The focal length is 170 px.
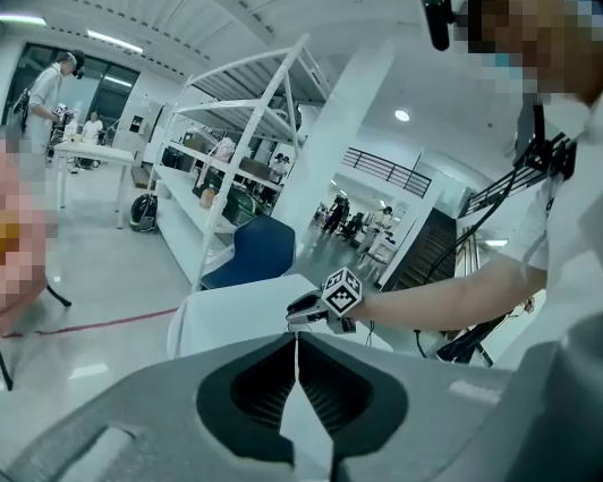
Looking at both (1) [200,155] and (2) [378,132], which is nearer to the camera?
(1) [200,155]

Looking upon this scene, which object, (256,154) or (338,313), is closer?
(338,313)

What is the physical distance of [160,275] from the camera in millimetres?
1234

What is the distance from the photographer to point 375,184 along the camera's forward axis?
20.277ft

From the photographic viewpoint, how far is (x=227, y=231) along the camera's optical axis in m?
1.21

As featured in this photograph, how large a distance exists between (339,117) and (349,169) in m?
6.03

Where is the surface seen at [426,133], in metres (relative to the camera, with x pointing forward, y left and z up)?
(5.050, -4.696, 4.134)

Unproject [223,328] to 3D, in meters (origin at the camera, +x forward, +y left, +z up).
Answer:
(0.422, 0.219, -0.244)

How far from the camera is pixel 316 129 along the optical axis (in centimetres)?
115.1

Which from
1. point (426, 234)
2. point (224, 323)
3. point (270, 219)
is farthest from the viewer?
point (426, 234)

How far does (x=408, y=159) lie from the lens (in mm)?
6039

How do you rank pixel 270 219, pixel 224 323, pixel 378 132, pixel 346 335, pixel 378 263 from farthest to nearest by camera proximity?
pixel 378 132
pixel 378 263
pixel 270 219
pixel 346 335
pixel 224 323

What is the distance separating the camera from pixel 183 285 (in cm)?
126.9

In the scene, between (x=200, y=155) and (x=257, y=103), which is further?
(x=200, y=155)

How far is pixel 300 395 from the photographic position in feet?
1.08

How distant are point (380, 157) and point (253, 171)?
23.054 ft

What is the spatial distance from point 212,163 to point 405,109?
22.625 ft

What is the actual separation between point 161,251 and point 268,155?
6.71 m

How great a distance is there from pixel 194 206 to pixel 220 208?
493mm

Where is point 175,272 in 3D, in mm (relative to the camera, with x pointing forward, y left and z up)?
(1345, 1159, -280)

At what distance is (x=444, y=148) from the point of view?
16.592ft

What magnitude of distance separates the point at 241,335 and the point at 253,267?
2.503 ft

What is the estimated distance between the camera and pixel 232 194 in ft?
4.44
